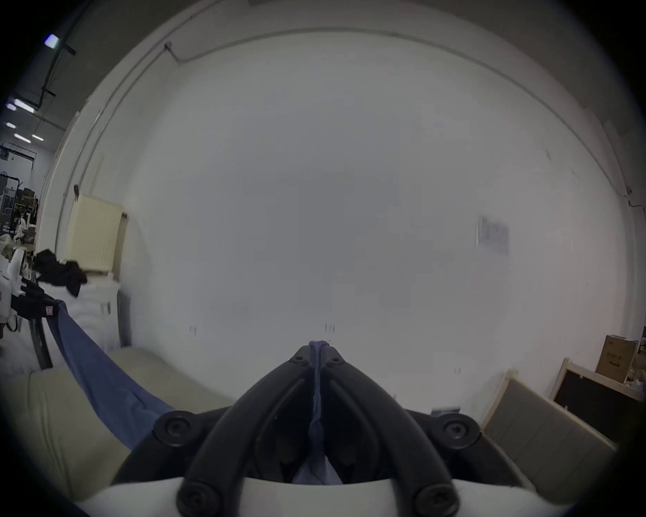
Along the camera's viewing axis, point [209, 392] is 69.8 cm out.
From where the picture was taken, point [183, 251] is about 83.1 cm away.
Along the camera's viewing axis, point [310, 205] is 77.6 cm out.
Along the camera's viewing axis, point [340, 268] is 74.5 cm out.
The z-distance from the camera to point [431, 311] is 69.6 cm.
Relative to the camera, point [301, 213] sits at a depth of 77.7 cm.
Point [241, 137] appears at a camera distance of 85.1 cm.
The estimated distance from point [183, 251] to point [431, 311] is 116.3 cm.
